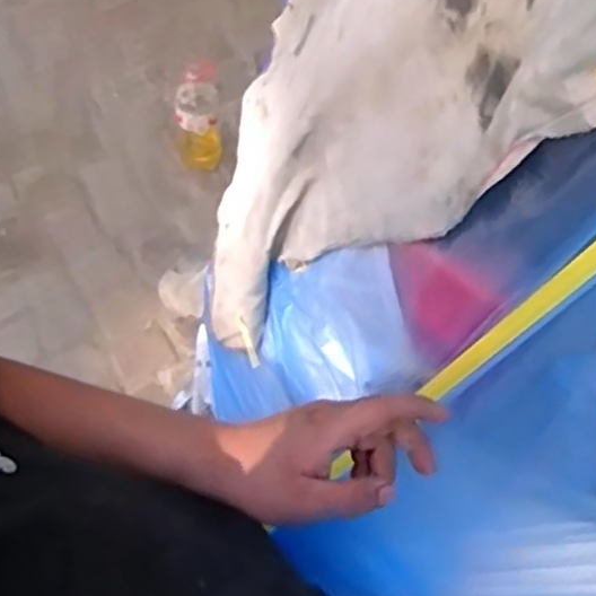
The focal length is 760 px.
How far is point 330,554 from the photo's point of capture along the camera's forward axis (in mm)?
797

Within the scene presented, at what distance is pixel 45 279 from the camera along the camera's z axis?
1.805m

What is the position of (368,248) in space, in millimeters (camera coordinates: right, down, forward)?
(54, -37, 580)

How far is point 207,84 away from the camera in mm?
1736

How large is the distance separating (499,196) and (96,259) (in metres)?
1.475

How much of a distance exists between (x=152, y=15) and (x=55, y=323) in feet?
3.216

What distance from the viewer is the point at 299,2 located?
0.947 m

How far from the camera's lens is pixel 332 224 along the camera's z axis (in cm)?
62.2

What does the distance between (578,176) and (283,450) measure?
24.9 centimetres

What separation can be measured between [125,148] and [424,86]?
1.517m

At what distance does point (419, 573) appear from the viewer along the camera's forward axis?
783 millimetres

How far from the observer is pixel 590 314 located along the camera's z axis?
48.2cm

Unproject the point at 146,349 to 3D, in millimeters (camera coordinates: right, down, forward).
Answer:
(-349, 118, 1726)

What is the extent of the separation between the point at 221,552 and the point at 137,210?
151.4 centimetres

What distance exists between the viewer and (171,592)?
0.379m

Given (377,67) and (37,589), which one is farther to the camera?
(377,67)

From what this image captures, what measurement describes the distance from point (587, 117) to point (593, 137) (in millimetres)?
23

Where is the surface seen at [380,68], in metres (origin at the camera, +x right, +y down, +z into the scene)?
(0.062, -0.171, 0.569)

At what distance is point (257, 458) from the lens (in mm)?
503

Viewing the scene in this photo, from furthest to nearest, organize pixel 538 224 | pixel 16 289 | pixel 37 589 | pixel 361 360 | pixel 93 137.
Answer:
pixel 93 137 → pixel 16 289 → pixel 361 360 → pixel 538 224 → pixel 37 589

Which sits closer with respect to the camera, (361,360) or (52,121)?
(361,360)

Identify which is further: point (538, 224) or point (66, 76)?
point (66, 76)

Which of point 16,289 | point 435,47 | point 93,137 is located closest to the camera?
point 435,47
